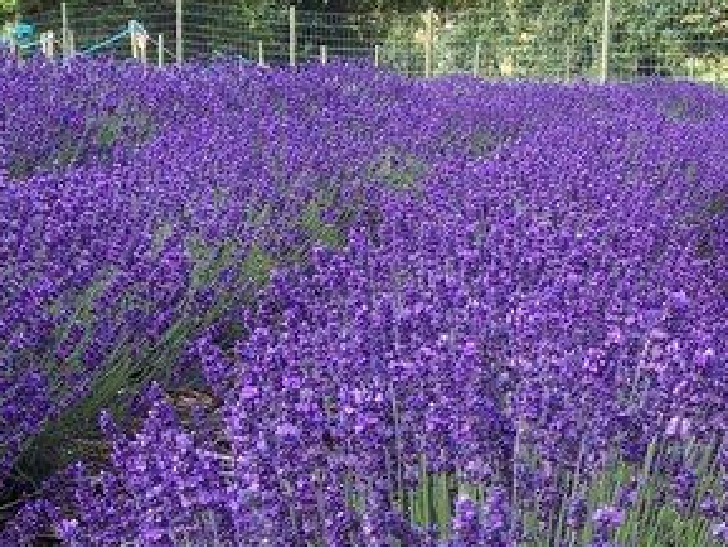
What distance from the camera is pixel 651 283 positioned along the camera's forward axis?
12.9 ft

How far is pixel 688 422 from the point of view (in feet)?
7.51

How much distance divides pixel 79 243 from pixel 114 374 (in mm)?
345

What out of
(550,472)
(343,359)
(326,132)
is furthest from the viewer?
(326,132)

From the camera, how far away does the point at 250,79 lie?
321 inches

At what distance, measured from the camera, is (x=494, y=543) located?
1979mm

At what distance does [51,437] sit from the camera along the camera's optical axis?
3519 mm

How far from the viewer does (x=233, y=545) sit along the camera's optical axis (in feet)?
7.39

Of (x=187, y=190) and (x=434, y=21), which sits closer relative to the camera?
(x=187, y=190)

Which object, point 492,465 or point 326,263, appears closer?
point 492,465

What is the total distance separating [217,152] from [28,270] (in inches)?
71.0

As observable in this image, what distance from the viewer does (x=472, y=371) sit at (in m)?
2.58

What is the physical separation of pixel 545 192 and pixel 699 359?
2615mm

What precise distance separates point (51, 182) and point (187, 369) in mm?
619

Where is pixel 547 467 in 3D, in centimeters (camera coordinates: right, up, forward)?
(26, -27, 229)

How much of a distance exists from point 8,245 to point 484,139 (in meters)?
3.91

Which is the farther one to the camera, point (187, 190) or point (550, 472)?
point (187, 190)

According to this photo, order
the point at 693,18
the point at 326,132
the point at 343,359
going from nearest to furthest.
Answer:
the point at 343,359
the point at 326,132
the point at 693,18

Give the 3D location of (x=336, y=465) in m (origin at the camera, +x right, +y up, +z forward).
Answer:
(-0.04, -0.27, 2.34)

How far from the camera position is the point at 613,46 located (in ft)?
61.5

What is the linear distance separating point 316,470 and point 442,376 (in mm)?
338

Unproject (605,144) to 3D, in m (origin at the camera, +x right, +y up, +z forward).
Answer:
(0.98, 0.53, 6.66)

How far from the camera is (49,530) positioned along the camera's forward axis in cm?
340
